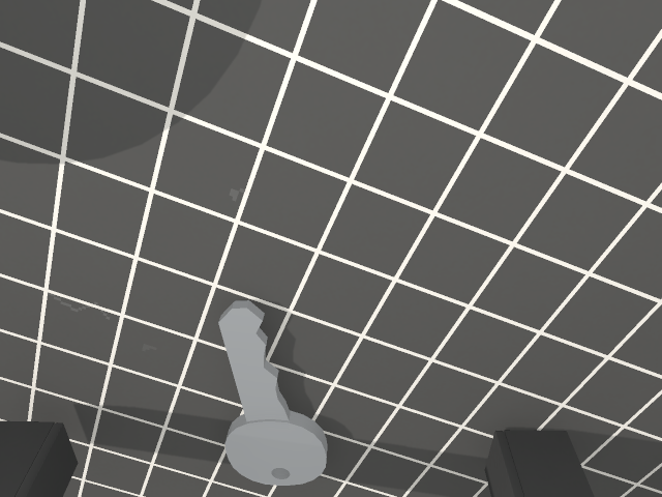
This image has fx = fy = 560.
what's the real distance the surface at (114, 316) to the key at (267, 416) The vector from the surface at (114, 316) to the key at (267, 416) has a length of 35 mm.
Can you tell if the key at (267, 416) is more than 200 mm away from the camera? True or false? false
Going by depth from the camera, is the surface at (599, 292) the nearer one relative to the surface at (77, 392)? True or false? true
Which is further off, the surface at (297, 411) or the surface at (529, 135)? Given the surface at (297, 411) and the surface at (529, 135), the farther one from the lens is the surface at (297, 411).
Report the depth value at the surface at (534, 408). In this image, the depth of the surface at (534, 408) is roughly 107 mm.
